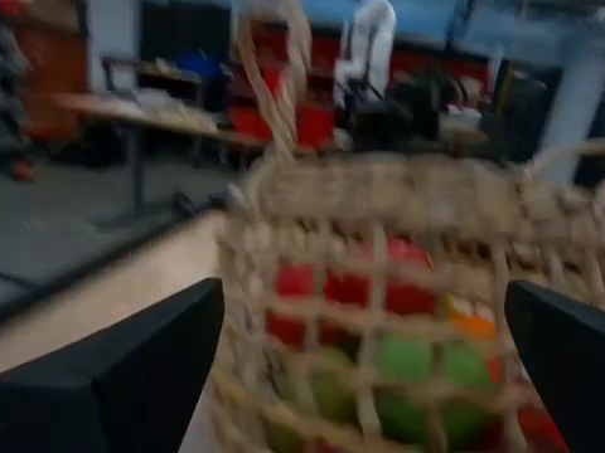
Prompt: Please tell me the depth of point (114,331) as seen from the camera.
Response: 0.08 metres

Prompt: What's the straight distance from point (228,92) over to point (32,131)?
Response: 2.11 metres

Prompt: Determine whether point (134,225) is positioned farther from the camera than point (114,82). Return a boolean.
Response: false

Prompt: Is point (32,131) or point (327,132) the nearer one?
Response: point (327,132)

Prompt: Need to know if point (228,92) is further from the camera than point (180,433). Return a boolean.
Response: true

